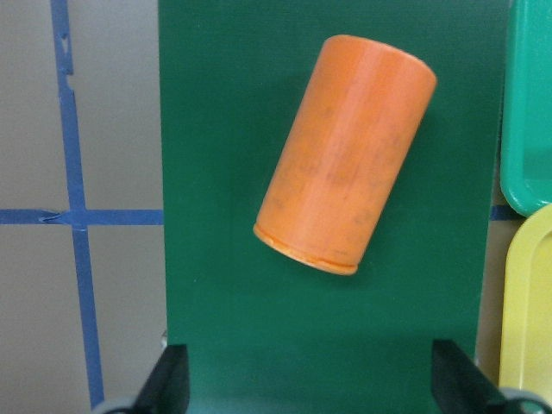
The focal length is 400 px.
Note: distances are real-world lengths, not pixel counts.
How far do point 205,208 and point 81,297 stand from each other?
5.61 inches

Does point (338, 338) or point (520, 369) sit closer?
point (338, 338)

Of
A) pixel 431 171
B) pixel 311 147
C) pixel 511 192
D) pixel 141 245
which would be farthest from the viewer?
pixel 141 245

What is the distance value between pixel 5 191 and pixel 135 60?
11.9 centimetres

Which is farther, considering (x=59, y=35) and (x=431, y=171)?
(x=59, y=35)

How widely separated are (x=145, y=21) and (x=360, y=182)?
174 mm

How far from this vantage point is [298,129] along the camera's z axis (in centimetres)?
15.5

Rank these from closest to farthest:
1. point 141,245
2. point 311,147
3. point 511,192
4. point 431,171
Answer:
point 311,147 → point 431,171 → point 511,192 → point 141,245

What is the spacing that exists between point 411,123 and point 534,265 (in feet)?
0.527

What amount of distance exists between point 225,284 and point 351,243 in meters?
0.067

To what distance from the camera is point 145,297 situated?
0.264m

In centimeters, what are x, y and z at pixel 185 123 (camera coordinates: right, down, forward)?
(-4.2, -3.5, 17.5)

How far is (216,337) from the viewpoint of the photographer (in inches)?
7.54

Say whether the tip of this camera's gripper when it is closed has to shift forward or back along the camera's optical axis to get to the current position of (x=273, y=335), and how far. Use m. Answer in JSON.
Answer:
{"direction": "forward", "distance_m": 0.031}

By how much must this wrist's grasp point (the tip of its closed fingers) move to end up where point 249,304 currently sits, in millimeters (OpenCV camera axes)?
(-26, -13, 29)

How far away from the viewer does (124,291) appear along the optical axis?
26.3 centimetres

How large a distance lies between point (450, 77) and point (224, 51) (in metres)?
0.097

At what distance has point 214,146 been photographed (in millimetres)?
177

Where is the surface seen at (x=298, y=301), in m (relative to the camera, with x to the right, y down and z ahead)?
(0.008, 0.046, 0.188)

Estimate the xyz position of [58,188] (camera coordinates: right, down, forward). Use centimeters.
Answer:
(-14.2, -1.0, 25.3)

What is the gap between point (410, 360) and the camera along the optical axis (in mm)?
192

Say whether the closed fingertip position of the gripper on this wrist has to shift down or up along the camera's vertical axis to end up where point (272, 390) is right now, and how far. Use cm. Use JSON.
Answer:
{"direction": "down", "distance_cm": 3.1}

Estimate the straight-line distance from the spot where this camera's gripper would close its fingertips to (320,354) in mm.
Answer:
36

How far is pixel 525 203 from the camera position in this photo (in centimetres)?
22.6

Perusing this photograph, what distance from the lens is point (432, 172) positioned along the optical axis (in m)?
0.177

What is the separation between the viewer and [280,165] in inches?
6.34

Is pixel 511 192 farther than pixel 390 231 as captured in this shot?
Yes
